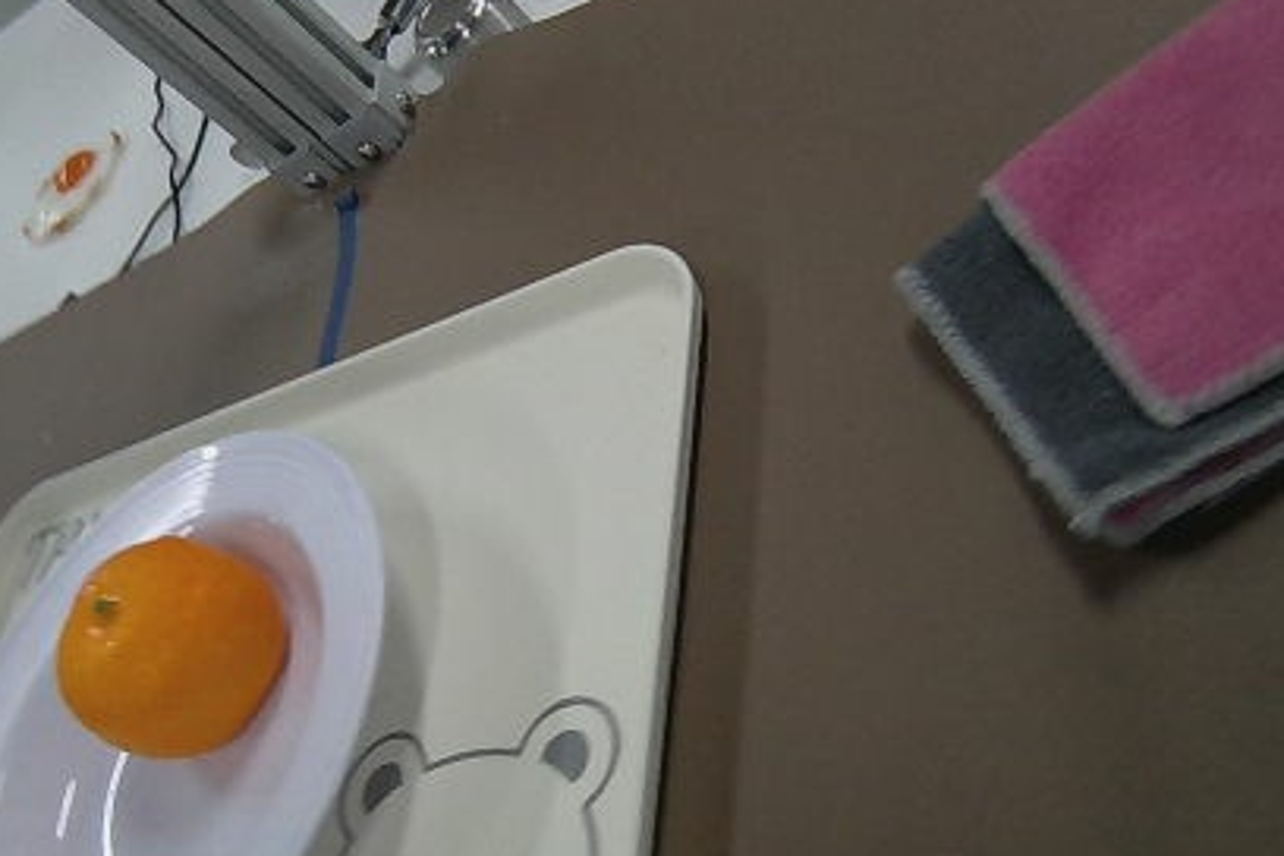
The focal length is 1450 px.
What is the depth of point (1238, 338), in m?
0.313
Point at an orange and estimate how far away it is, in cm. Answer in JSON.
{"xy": [177, 637], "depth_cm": 47.6}
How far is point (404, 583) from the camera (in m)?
0.493
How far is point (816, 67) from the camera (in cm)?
47.5
